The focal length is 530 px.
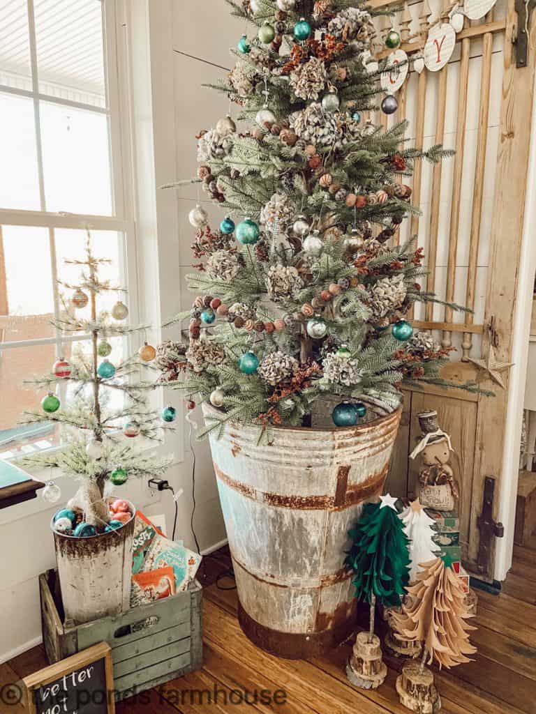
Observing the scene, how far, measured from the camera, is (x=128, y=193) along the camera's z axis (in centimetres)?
203

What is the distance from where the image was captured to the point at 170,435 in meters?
2.12

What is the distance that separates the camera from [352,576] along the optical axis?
1.68 meters

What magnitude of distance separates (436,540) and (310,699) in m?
0.63

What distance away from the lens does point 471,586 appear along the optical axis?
2.15m

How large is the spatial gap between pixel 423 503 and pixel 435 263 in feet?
3.29

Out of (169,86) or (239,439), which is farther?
(169,86)

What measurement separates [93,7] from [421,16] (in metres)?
1.27

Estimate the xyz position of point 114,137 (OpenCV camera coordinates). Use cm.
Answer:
(-57, -82, 197)

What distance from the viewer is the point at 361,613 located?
196cm

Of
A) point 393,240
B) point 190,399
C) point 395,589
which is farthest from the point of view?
point 393,240

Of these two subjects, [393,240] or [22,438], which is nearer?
[22,438]

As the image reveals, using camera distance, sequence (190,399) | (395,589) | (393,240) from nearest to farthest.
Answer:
(395,589) → (190,399) → (393,240)

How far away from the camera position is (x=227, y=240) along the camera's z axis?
172 cm

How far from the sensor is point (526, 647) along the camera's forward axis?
1771 millimetres

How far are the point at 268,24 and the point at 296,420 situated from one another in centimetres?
113

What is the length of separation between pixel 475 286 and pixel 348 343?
889 mm

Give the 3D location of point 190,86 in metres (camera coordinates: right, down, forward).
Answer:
(-0.31, -1.07, 2.07)

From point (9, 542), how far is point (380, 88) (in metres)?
1.84

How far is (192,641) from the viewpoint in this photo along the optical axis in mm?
1657

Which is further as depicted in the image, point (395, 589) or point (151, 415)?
point (151, 415)

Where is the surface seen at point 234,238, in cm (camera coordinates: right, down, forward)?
(-11, -40, 178)

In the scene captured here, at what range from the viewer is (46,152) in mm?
1779
